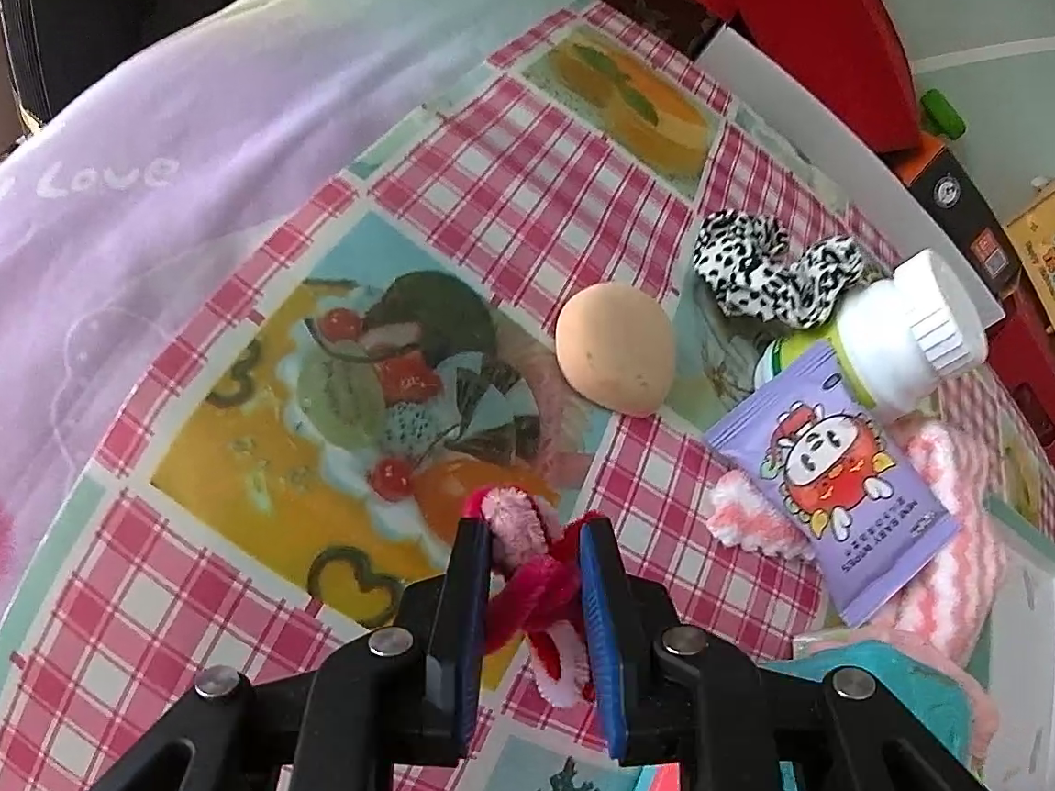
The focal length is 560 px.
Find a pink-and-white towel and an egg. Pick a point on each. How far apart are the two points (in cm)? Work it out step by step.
Pink-and-white towel: pixel (944, 569), depth ~ 17.5 cm
Egg: pixel (615, 348), depth ~ 19.5 cm
Difference across the image ~ 16.5 cm
Depth difference = 19.5 - 17.5 = 2.0 cm
Total distance = sqrt(difference across the image**2 + depth difference**2) = sqrt(16.5**2 + 2.0**2) = 16.6 cm
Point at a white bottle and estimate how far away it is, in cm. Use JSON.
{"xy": [912, 332], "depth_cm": 17.4}
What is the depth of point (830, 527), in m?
0.189
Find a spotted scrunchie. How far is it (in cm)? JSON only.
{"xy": [767, 276], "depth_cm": 21.3}
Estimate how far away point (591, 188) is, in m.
0.250
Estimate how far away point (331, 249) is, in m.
0.174
